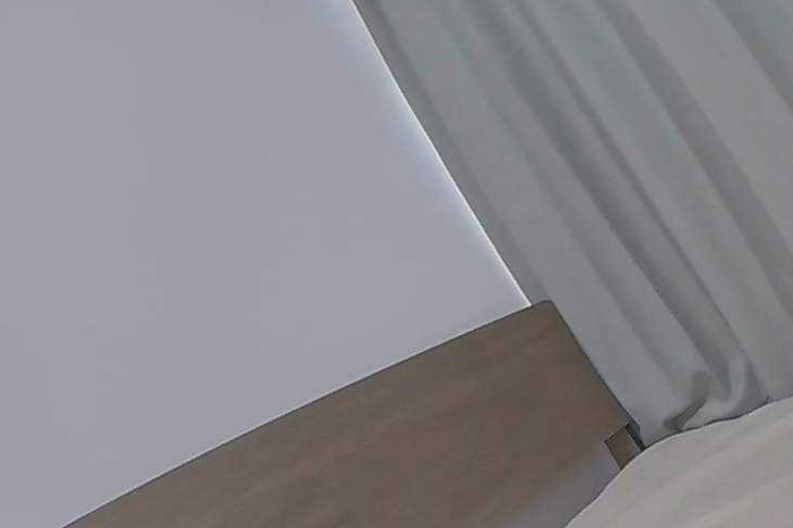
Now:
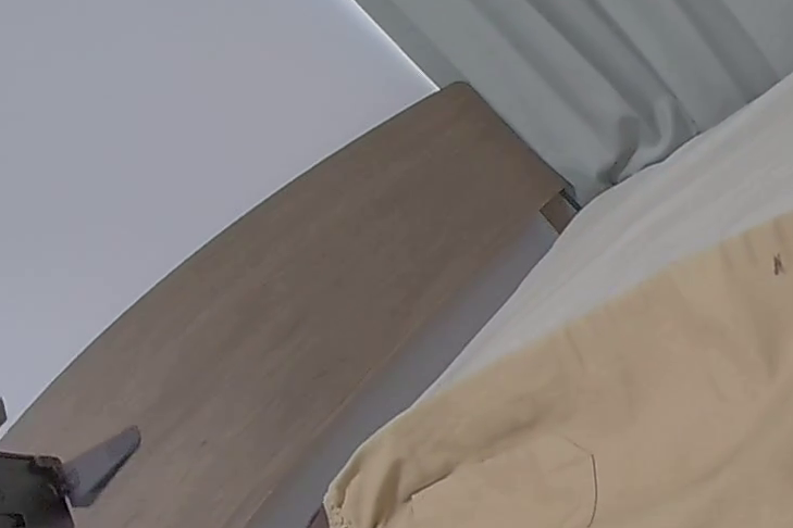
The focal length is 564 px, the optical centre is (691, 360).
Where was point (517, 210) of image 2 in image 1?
[582, 439]
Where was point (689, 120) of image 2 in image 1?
[760, 383]
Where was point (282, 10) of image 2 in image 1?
[396, 197]
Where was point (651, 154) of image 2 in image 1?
[719, 410]
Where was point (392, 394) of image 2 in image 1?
out of view
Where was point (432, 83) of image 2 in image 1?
[523, 296]
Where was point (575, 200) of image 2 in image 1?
[640, 439]
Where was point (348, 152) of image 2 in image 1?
[429, 356]
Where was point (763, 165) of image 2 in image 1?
out of view
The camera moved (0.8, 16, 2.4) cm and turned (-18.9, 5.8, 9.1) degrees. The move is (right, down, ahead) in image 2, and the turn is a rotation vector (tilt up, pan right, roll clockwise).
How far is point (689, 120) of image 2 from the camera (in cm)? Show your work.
Same point in image 1: (760, 383)
Lens distortion: too large to triangulate
Estimated depth ≈ 118.7 cm
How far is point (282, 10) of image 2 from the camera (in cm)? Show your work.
Same point in image 1: (396, 197)
Lens distortion: too large to triangulate
Estimated depth ≈ 103.2 cm
